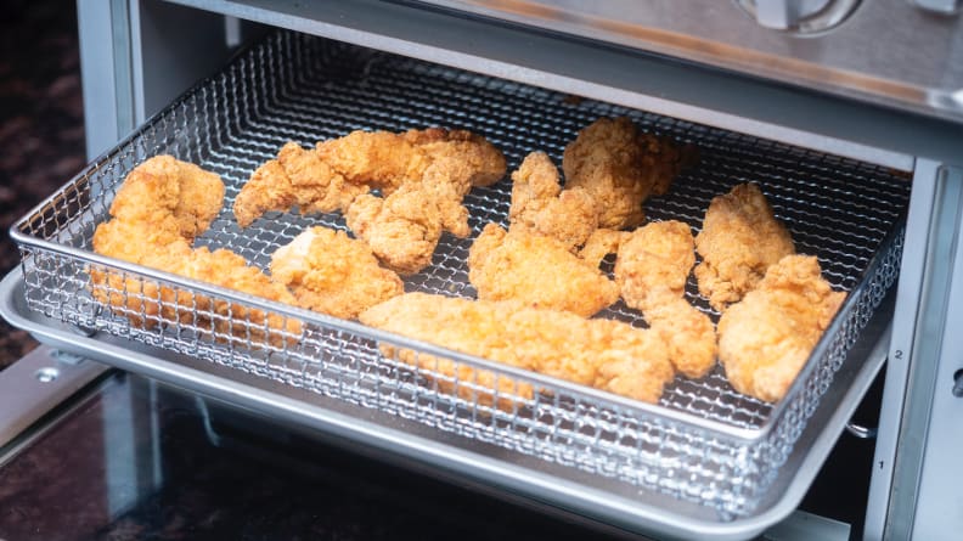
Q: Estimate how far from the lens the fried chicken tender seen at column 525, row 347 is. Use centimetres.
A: 65.1
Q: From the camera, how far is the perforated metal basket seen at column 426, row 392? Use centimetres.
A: 64.3
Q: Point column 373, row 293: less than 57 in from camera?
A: yes
